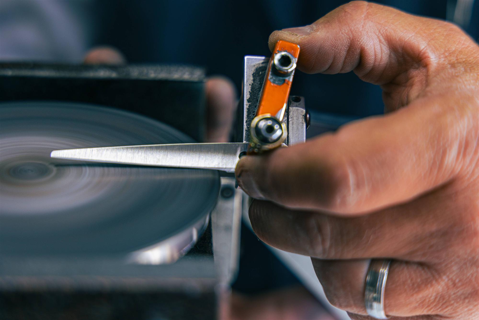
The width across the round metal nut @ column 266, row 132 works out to 1.3 cm.
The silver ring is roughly 0.7 cm across.
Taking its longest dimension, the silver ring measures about 2.1 cm.
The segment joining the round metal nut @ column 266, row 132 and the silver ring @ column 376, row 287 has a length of 7.1 cm.
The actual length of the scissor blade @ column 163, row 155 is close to 7.2 cm.
